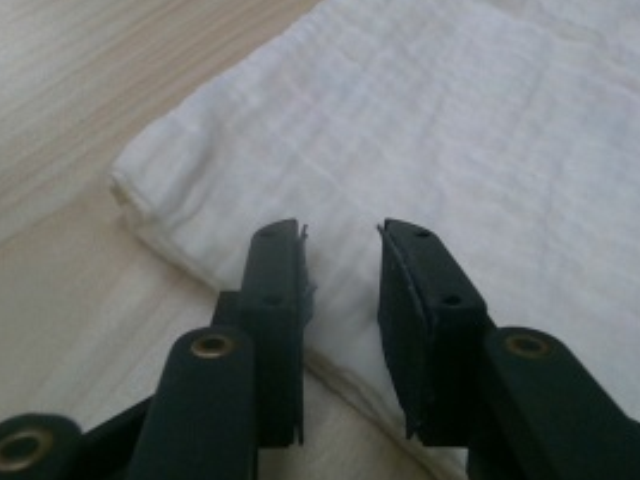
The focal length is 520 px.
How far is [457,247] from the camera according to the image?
11.5cm

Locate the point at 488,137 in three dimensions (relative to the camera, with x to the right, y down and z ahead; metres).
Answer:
(0.045, -0.028, 0.141)

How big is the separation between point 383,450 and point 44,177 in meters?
0.103

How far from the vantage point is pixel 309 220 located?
11.1 centimetres

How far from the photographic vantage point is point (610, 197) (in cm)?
13.4

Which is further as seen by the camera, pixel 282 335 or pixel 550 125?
pixel 550 125

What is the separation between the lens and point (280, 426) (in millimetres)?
74

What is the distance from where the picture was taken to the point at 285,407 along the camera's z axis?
0.074 metres

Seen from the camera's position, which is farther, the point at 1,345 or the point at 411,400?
the point at 1,345

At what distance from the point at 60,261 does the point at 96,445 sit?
6.8 cm

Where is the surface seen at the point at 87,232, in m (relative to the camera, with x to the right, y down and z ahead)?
(-0.056, -0.002, 0.121)

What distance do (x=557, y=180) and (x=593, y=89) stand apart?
0.167ft

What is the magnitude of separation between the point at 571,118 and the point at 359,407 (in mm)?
109

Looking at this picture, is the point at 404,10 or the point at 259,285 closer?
the point at 259,285

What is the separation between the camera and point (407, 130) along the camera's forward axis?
0.450 ft

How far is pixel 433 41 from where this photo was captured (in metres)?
0.165

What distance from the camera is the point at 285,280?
79 millimetres

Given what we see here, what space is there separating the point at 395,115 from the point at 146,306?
0.080m

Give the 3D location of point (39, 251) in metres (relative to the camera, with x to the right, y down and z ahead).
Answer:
(-0.065, 0.003, 0.117)

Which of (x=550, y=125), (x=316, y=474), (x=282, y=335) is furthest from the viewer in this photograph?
(x=550, y=125)

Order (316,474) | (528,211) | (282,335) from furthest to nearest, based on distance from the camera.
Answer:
(528,211), (316,474), (282,335)

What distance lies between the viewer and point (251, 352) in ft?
0.218

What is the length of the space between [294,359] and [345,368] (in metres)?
0.023
